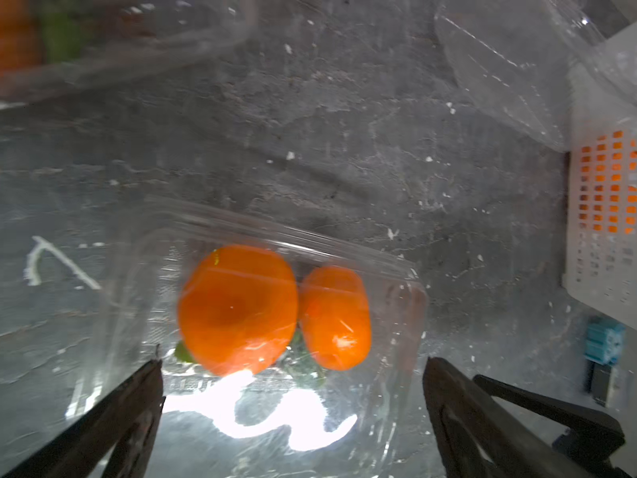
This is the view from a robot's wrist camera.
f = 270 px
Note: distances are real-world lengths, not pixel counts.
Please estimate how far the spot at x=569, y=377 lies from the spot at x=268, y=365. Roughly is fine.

roughly 19 inches

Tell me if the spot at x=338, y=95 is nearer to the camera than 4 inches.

no

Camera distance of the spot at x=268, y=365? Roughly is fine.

roughly 6 inches

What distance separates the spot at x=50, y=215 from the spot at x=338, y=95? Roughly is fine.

roughly 8 inches

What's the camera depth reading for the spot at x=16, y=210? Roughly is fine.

roughly 5 inches

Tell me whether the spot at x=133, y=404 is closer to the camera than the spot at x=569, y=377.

yes

